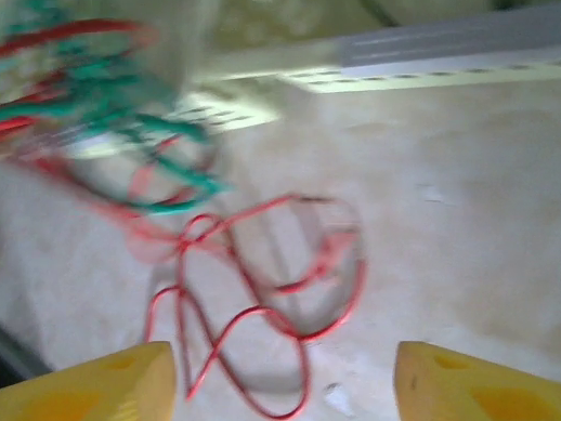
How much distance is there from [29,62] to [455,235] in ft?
1.046

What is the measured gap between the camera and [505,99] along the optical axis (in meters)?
0.182

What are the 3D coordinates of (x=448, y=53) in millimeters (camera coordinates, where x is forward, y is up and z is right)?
(117, 44, 47)

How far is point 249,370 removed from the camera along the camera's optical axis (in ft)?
0.834

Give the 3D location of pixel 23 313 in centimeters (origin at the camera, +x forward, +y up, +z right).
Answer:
(41.0, -9.9, -24.8)

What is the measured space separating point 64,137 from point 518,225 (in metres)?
0.226

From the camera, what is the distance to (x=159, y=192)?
30.6cm

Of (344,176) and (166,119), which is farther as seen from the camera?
(344,176)

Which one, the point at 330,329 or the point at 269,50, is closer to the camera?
the point at 269,50

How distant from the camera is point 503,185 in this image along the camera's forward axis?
182 millimetres

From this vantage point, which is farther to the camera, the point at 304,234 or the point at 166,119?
the point at 304,234

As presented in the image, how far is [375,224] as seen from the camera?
0.703 feet

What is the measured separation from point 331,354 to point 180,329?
11.3 cm

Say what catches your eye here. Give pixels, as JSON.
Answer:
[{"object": "green cable", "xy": [109, 101]}, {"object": "red cable", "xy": [261, 306]}]

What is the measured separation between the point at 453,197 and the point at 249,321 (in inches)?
5.37

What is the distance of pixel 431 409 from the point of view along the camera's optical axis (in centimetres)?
7.5

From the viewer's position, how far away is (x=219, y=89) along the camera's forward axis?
19.1 cm

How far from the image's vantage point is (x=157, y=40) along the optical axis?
0.311m
